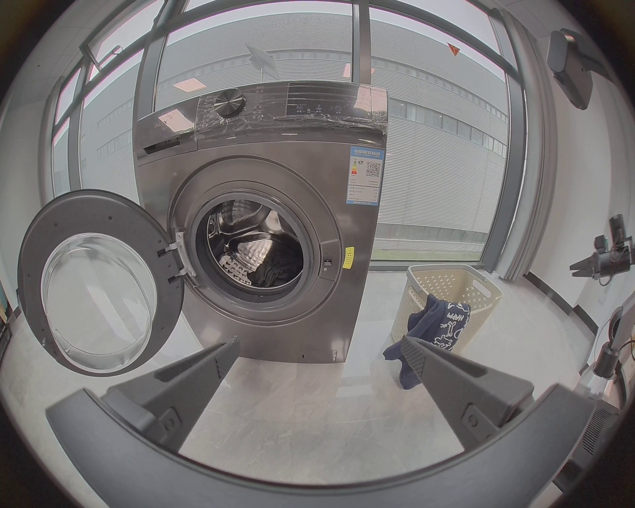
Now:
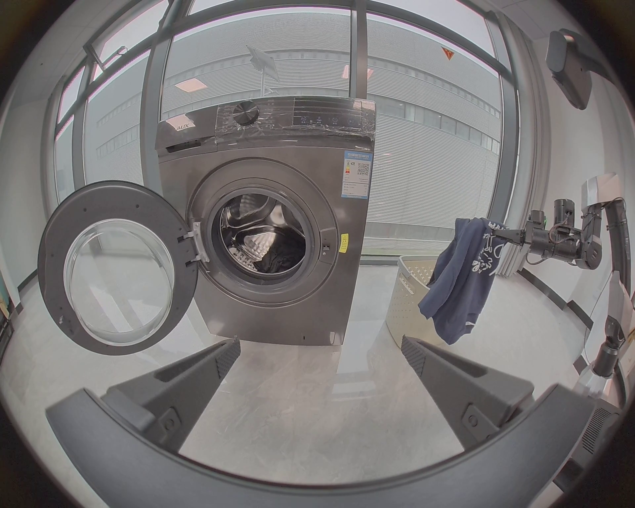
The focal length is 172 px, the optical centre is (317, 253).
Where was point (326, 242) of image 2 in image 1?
[327, 257]
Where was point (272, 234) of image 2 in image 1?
[268, 241]
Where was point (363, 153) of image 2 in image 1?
[373, 149]
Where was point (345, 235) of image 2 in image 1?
[351, 249]
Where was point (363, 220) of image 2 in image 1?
[372, 230]
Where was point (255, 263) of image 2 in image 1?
[249, 274]
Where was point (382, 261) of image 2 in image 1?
[386, 267]
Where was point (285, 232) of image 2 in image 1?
[282, 239]
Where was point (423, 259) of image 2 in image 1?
[431, 268]
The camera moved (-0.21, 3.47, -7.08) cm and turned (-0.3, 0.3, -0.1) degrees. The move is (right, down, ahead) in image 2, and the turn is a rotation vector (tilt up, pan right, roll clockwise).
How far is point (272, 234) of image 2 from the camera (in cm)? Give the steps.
Match in image 1: (268, 241)
Lens distortion: small
With the camera's turn undone = (268, 241) rotated by (0.3, -0.3, 0.1) degrees = (267, 240)
Parallax in y = 240 - 234 = 6 px, too small to triangulate
Depth: about 76.6 cm
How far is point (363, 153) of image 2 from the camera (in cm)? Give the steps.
Match in image 1: (373, 149)
Lens distortion: too large to triangulate
Depth: about 35.6 cm
